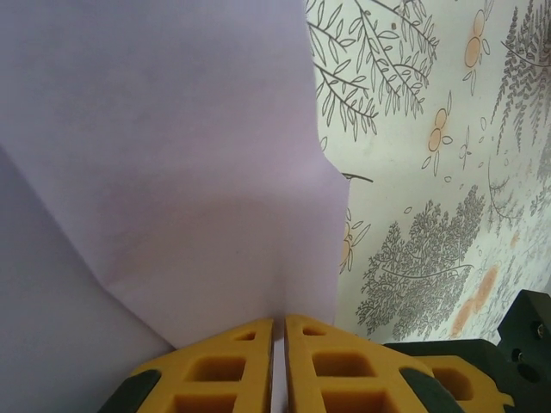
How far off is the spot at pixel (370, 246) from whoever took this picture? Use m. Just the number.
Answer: 0.120
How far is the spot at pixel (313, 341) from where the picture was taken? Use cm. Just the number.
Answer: 7.5
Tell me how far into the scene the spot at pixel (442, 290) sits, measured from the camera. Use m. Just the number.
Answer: 0.188
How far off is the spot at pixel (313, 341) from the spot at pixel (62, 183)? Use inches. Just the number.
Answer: 2.3
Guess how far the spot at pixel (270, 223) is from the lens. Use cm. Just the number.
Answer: 8.3
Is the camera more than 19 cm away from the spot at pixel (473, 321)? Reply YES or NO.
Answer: YES
